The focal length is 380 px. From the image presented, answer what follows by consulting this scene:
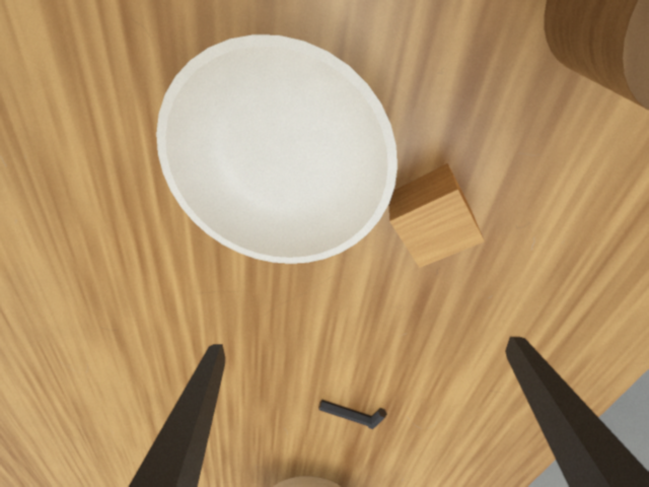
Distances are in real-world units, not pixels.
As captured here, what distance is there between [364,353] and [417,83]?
0.472 feet

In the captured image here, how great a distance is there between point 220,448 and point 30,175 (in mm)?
235

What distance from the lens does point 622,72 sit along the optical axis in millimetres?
83

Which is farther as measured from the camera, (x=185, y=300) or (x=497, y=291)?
(x=185, y=300)

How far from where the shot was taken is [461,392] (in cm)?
22.7

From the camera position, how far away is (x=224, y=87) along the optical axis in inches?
5.13

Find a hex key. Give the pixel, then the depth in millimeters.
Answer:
(353, 414), 245 millimeters

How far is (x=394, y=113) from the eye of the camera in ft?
0.449

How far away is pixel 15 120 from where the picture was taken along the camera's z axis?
0.153m

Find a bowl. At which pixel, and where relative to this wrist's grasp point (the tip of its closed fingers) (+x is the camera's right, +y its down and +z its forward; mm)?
[277,148], offset (-28, -62, 49)

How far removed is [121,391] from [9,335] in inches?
2.98

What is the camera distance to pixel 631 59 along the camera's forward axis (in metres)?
0.081

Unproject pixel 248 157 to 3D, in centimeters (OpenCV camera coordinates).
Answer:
(-2.9, -3.3, 14.8)

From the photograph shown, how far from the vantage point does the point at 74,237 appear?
0.187 meters

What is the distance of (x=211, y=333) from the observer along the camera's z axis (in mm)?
218

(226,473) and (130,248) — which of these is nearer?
(130,248)

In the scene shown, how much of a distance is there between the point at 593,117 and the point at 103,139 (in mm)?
182

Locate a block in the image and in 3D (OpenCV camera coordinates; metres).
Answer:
(433, 216), at (0.038, -0.009, 0.136)

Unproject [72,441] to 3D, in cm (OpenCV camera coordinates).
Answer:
(-20.8, 16.4, 31.8)

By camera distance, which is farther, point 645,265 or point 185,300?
point 185,300
